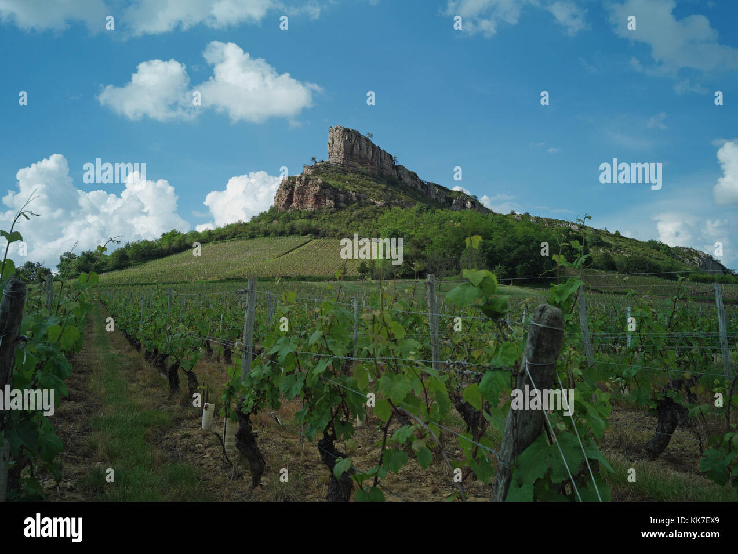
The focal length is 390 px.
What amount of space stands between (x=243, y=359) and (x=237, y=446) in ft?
3.20

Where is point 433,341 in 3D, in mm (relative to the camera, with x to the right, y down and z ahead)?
(727, 734, 4452)

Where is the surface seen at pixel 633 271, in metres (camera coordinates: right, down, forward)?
(16.32, -0.32, 24.25)

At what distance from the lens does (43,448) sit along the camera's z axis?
2.33m

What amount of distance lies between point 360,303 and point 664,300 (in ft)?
33.4

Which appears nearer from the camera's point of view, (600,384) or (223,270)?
(600,384)

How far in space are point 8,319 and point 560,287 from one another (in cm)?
322

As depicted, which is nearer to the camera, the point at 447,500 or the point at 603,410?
the point at 603,410

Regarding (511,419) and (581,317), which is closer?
(511,419)

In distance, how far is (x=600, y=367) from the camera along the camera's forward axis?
4.60 meters

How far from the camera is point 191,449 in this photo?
4501 millimetres

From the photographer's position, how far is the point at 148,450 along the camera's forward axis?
419cm

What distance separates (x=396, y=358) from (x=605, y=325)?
1113 centimetres

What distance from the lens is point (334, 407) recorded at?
375cm

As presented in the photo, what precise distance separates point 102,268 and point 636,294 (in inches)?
256

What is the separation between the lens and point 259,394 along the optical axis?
11.9 ft

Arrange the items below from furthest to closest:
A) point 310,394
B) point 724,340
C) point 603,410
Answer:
1. point 724,340
2. point 310,394
3. point 603,410

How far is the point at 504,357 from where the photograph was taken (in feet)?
5.28

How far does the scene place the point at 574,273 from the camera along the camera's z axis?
328 centimetres

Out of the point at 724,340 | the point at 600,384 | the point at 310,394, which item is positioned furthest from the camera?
the point at 600,384

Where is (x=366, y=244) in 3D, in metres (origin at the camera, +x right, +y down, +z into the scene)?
(-0.02, -0.25, 3.09)

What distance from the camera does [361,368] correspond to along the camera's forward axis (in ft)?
7.57
